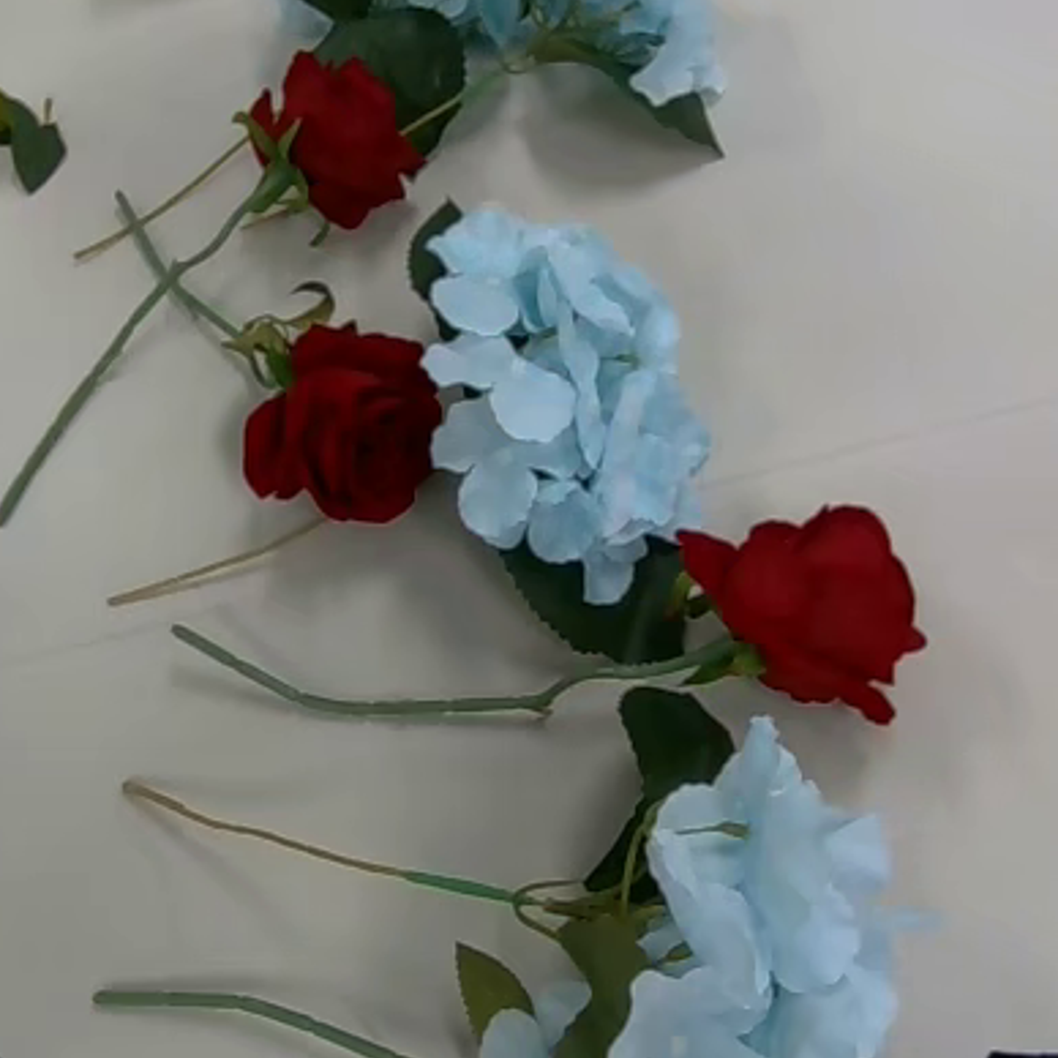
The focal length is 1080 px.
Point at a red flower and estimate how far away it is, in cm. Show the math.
Location: (835, 601)
Endpoints: (734, 637), (913, 604)
Span in pixels = sqrt((913 - 734)^2 + (637 - 604)^2) = 182 px
Real span: about 6.5 cm
Distance from the camera = focal length * real span / span in pixels = 1080 * 6.5 / 182 = 38.6 cm
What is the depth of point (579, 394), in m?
0.413
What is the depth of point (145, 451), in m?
0.548
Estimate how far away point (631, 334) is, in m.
0.441
